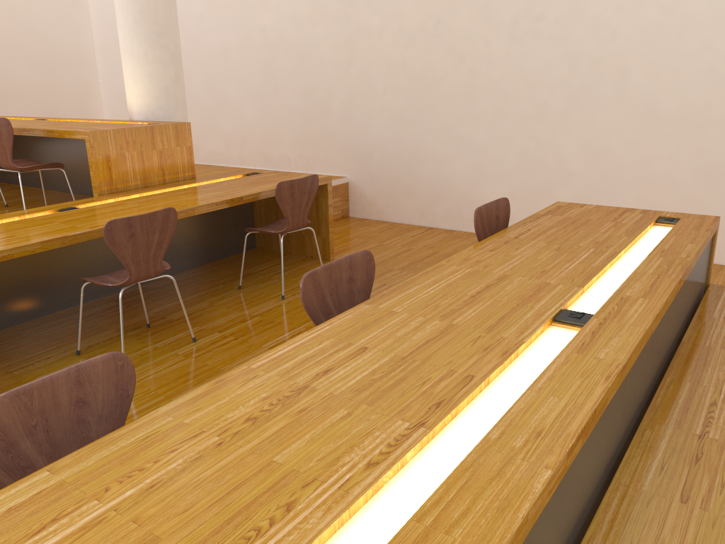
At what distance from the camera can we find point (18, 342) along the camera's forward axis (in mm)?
3190

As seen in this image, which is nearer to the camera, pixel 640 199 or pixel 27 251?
pixel 27 251

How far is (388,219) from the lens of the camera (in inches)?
223

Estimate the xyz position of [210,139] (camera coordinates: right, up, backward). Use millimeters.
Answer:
(-1624, 1412, -6715)

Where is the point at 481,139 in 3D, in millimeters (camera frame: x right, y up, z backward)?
(944, 1050, -4967)

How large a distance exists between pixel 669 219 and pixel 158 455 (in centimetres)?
256

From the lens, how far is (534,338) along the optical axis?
5.40 ft

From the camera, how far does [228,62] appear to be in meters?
6.29

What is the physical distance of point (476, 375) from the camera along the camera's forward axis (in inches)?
56.1

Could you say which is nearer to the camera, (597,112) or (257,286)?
(257,286)

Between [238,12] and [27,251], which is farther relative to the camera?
[238,12]

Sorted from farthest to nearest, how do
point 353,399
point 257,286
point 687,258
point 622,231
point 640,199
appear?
point 640,199 > point 257,286 > point 622,231 > point 687,258 > point 353,399

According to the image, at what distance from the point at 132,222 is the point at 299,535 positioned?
211 centimetres

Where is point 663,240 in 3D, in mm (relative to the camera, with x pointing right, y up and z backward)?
(1206, 126, -2514)

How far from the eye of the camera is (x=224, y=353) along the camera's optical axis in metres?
3.01

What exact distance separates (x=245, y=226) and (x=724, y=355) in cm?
339

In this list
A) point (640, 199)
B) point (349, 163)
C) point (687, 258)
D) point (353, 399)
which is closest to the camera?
point (353, 399)

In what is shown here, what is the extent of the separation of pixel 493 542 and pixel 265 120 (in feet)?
18.8

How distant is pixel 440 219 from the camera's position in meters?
5.37

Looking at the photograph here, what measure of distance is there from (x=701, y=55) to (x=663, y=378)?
9.31 feet

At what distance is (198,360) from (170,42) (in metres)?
2.66

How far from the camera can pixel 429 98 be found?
16.8 feet

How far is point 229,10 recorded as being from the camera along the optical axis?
241 inches
